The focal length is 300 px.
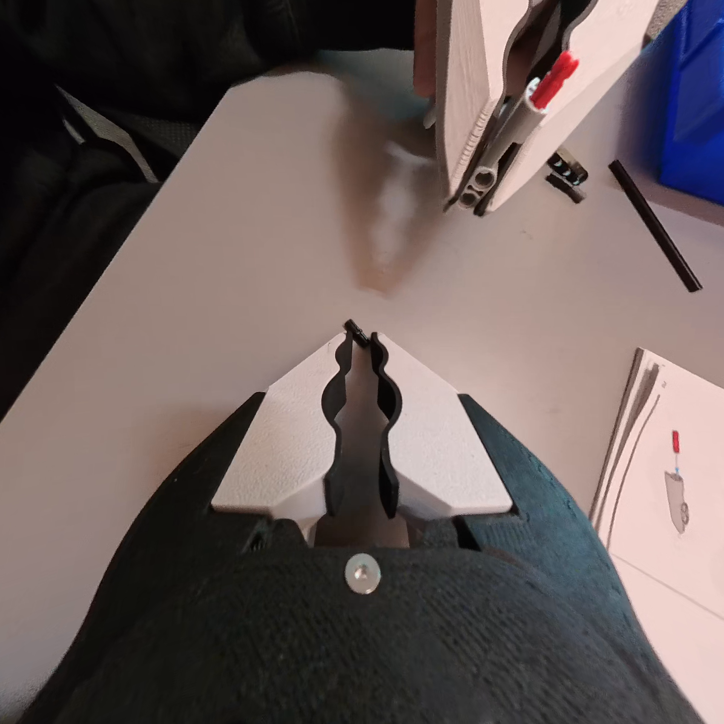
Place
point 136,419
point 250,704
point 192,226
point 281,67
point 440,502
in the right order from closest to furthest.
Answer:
point 250,704, point 440,502, point 136,419, point 192,226, point 281,67

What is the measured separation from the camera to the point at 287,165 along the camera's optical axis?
0.179 m

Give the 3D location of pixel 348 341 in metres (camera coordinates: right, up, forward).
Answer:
(-0.006, 0.009, 0.126)

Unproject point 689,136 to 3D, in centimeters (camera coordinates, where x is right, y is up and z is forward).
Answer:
(17.9, 12.3, 16.6)

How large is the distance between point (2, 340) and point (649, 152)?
16.76 inches

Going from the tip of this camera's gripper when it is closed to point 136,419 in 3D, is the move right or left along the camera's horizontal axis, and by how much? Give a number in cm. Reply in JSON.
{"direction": "left", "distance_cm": 10.3}

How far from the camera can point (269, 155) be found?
0.180 meters

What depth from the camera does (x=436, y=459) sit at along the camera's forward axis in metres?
0.073

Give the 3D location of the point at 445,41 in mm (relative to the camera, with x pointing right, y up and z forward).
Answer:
(25, 96, 91)

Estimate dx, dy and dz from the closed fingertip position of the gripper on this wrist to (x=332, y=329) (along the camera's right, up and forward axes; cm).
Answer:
(-1.6, 0.3, 0.5)

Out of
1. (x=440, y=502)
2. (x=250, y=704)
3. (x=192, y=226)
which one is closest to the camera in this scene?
(x=250, y=704)

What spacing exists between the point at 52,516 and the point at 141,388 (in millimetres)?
60

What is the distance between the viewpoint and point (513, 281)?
17.2 cm

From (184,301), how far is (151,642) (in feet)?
0.476

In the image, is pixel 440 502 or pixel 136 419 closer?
pixel 440 502

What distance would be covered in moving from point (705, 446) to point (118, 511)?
0.921ft

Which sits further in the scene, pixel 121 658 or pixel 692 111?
pixel 692 111

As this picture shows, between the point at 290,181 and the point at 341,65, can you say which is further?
the point at 341,65

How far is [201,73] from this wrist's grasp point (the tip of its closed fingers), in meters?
0.194

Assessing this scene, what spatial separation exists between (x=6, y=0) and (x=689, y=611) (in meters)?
0.462

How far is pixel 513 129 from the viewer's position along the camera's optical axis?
0.081 m

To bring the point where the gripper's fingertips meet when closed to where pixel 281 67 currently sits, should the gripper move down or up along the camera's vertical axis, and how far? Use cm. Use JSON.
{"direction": "up", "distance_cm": 17.7}

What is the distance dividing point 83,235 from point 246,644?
0.275 m

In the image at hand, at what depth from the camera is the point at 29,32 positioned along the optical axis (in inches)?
7.09

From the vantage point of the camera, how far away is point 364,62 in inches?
8.01

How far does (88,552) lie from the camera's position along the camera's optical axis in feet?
0.409

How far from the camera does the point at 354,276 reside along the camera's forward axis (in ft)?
0.543
